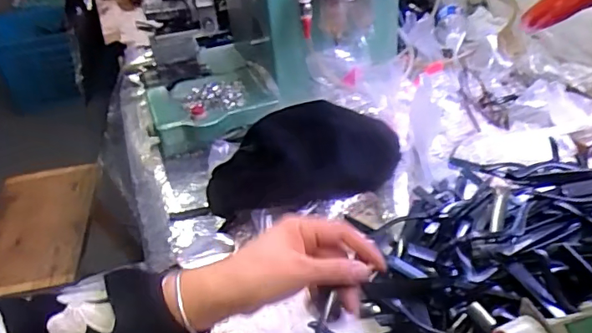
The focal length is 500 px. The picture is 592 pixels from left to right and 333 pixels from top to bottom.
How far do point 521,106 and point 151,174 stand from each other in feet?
2.058

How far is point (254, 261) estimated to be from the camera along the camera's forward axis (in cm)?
42.7

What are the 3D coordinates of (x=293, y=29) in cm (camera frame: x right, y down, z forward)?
(-0.5, -23.3, 86.0)

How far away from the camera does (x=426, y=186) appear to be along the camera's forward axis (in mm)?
714

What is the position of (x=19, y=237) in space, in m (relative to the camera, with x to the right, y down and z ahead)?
(-0.587, 0.150, 1.082)

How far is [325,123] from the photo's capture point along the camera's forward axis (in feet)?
2.335

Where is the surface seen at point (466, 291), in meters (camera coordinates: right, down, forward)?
(0.156, 0.114, 0.460)

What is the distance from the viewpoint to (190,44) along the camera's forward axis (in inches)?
38.10

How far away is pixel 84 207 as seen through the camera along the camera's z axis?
1.170 meters

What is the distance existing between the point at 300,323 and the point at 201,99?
1.579 ft

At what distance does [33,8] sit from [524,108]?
93.37 inches

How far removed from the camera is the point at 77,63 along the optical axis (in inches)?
89.84

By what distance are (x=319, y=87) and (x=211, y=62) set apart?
11.72 inches

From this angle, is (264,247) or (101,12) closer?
(264,247)

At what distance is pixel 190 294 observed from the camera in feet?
1.389

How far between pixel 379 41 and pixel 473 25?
0.319 meters

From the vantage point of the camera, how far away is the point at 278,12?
84.7 cm

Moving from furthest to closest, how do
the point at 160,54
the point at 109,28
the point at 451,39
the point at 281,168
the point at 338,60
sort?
the point at 109,28 → the point at 451,39 → the point at 160,54 → the point at 338,60 → the point at 281,168

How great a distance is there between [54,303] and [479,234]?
0.383 metres

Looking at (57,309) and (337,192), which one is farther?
(337,192)

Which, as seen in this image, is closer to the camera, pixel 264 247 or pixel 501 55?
pixel 264 247

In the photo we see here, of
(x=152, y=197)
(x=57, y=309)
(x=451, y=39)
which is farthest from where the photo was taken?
(x=451, y=39)

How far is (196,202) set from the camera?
2.502 feet
